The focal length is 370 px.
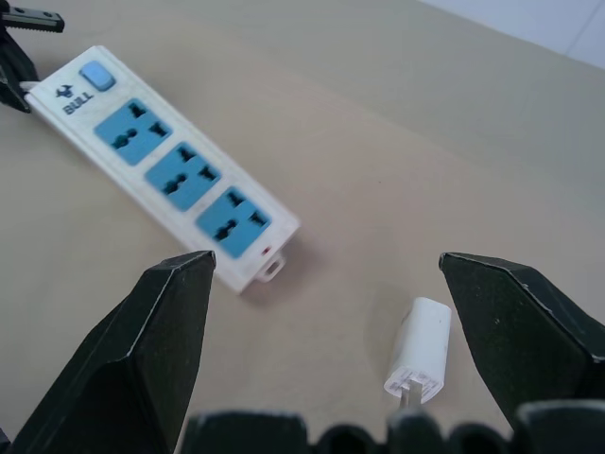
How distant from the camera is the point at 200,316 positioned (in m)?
0.091

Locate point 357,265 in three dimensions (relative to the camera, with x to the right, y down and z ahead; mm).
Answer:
(42, 28, 262)

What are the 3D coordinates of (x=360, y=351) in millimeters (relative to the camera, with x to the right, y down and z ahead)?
(38, 75, 223)

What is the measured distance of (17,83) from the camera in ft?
0.958

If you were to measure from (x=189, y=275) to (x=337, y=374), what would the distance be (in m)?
0.156

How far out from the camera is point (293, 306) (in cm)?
23.6

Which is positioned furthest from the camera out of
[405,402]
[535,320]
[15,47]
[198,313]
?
[15,47]

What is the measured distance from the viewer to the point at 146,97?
0.852ft

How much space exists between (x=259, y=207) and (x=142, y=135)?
0.304 feet

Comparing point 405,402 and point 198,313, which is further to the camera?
point 405,402

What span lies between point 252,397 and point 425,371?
90 mm

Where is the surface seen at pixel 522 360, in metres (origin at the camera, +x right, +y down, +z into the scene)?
(0.042, 0.025, 0.069)

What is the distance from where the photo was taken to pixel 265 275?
244 millimetres

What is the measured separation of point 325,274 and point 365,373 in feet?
0.223

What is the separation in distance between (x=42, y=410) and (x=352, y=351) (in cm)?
18.9

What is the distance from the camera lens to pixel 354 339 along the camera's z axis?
227 mm

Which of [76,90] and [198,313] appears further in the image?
[76,90]

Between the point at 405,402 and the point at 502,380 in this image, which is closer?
the point at 502,380

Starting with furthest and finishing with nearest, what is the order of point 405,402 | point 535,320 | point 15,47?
point 15,47
point 405,402
point 535,320

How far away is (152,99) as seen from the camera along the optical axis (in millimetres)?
260

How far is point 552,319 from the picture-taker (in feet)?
0.206

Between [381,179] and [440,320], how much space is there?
152 millimetres

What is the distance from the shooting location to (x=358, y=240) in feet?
0.907
